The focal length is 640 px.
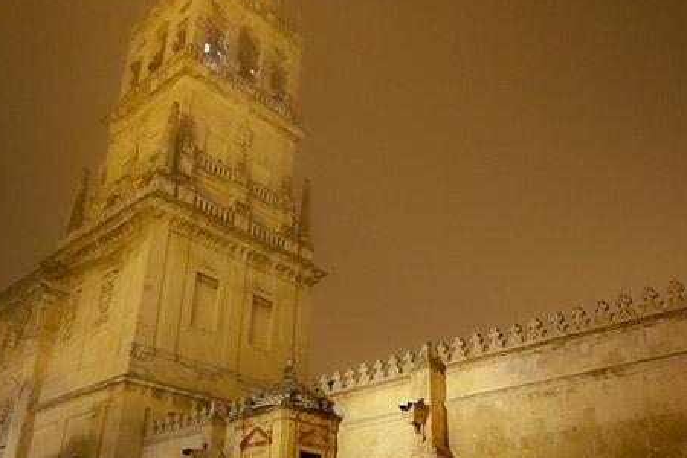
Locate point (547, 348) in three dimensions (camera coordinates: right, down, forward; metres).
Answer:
(4.66, 2.74, 14.20)

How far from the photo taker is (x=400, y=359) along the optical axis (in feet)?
54.8

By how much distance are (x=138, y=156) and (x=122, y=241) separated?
526 cm

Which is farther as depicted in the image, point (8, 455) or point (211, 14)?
point (211, 14)

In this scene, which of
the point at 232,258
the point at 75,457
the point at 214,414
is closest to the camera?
the point at 214,414

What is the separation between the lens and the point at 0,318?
30.9 metres

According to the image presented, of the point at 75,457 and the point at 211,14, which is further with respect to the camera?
the point at 211,14

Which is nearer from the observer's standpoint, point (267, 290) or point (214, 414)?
point (214, 414)

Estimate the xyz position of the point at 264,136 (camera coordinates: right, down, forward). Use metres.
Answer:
(-3.72, -4.34, 31.64)

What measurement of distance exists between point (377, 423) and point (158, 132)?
734 inches

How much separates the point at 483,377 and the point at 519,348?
117cm

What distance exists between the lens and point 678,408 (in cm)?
1184

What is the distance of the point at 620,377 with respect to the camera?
1288cm

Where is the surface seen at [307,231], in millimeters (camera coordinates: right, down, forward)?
(-1625, 169, 29993)

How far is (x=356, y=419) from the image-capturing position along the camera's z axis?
16.7 meters

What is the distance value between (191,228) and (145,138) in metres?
6.96

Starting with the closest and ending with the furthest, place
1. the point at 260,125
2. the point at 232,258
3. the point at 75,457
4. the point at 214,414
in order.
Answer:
the point at 214,414 → the point at 75,457 → the point at 232,258 → the point at 260,125

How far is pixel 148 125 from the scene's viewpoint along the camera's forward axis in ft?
100

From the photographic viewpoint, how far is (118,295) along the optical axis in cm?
2488

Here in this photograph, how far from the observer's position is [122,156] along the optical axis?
30949 mm

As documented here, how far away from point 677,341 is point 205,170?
67.8ft

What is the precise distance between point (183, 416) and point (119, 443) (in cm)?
235

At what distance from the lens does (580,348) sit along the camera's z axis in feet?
44.9
